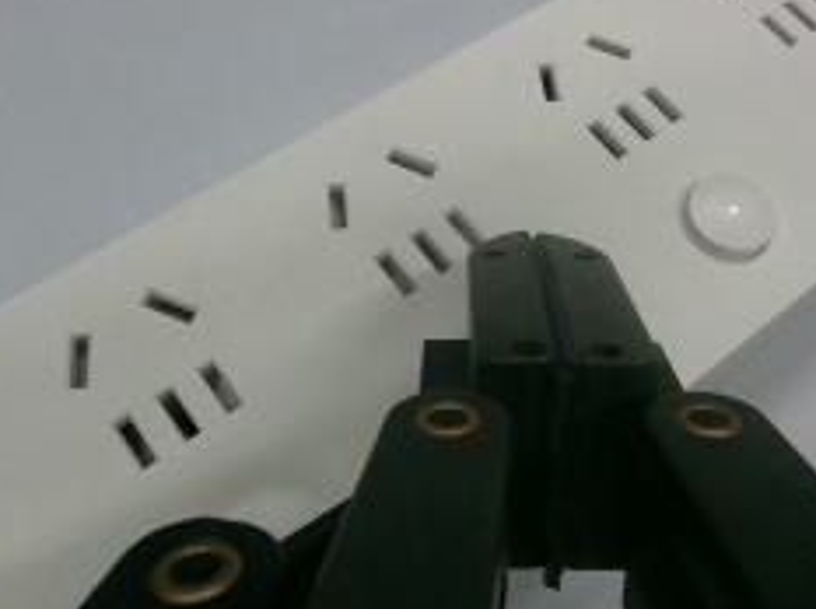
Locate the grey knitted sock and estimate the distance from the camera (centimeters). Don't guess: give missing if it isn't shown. missing
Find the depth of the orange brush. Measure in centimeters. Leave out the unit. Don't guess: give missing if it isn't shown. missing
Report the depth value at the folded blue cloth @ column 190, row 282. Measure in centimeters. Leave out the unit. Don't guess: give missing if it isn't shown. missing
Locate a power strip and estimate the distance from the camera (centimeters). Don't guess: give missing if it isn't shown. column 264, row 292, 11.2 cm
What distance is the round button from the camera at? Measure in centimeters. Leave out the unit. Don't guess: give missing if it isn't shown. 12.5
